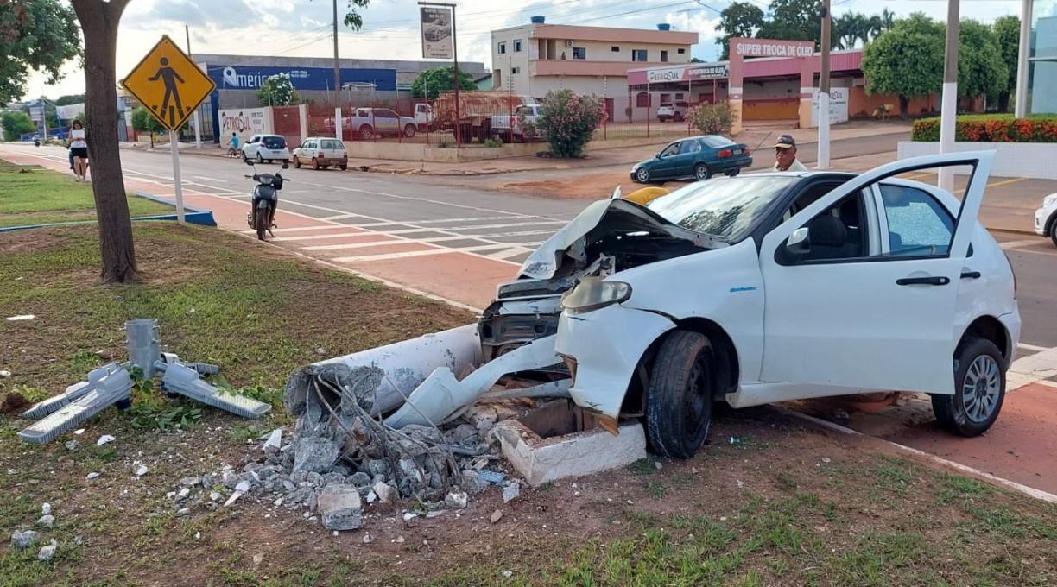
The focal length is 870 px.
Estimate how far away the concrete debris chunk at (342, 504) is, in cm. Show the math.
Opposite edges: (339, 483), (339, 531)
Physical span ≈ 21.5 cm
Span in the image = 531 - 483 = 48 px
Depth = focal length × physical span / span in the image = 870 × 21.5 / 48 = 389.7 cm
